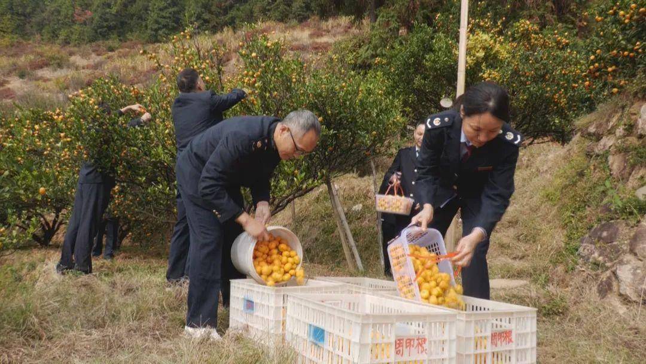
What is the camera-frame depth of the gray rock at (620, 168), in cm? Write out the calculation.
Edge pixels: (622, 152), (622, 181)
Physical size parallel to the image plane ~ 32.3 cm
Size in the image = 181 - 152 = 29 px
Focal length ~ 520 px
Depth = focal length * physical size / size in the image = 520 * 32.3 / 29 = 579.2 cm
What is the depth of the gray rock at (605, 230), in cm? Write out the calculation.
Edge pixels: (588, 232), (621, 232)
Physical size parallel to the image plane ~ 33.8 cm
Size in the image = 621 - 588 = 33 px
Depth = focal length * physical size / size in the image = 520 * 33.8 / 33 = 532.6 cm
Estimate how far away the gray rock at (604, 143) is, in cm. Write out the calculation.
Edge pixels: (613, 134), (596, 153)
Physical size parallel to the image plane ~ 31.3 cm
Size in the image = sqrt((613 - 596)**2 + (153 - 134)**2) = 25 px
Depth = focal length * physical size / size in the image = 520 * 31.3 / 25 = 651.0 cm
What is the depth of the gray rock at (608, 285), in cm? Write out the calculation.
Edge pixels: (596, 290), (617, 280)
Physical size parallel to the image plane ~ 21.1 cm
Size in the image = sqrt((617 - 596)**2 + (290 - 280)**2) = 23 px
Depth = focal length * physical size / size in the image = 520 * 21.1 / 23 = 477.0 cm
